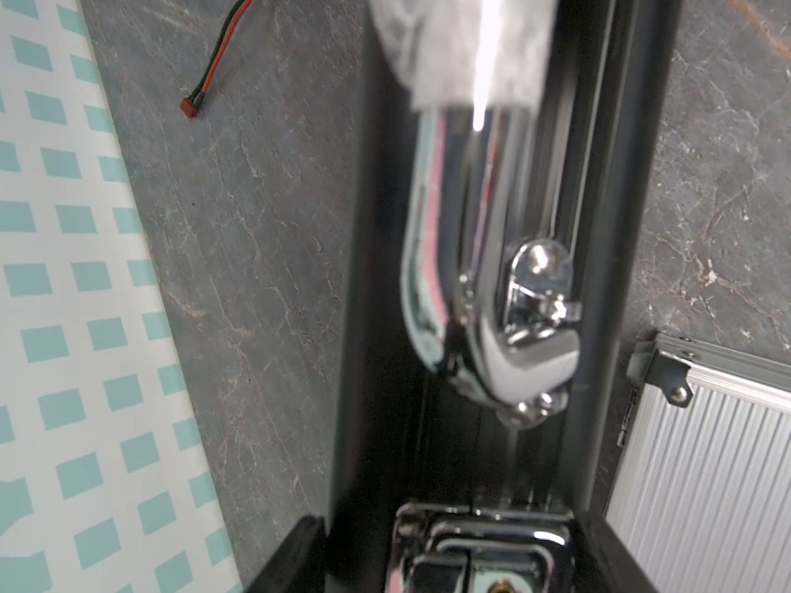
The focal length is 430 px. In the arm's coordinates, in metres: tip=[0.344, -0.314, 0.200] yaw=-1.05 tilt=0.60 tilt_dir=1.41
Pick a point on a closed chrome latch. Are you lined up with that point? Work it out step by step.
Closed chrome latch: pixel (478, 581)
Spot straight below the gripper: (452, 540)
Gap right in the image ≈ 0.012 m
Gap up in the image ≈ 0.005 m (measured parallel to the ground, though from here the point appears below the landing spot)
Image right, in the arm's axes = (cos(yaw), sin(yaw)) = (cos(-1.05), sin(-1.05)) = (0.498, -0.867)
Image up, in the arm's axes = (-sin(yaw), cos(yaw)) = (0.867, 0.498)
Move = gap right * image right + gap up * image up = 0.012 * (0.498, -0.867) + 0.005 * (0.867, 0.498) = (0.010, -0.008) m
Goal = tip + move = (0.344, -0.314) + (0.010, -0.008) = (0.354, -0.322) m
Distance to move = sqrt(0.010^2 + (-0.008)^2) = 0.013 m
Lined up (within 0.02 m)? 0.013 < 0.02, so yes
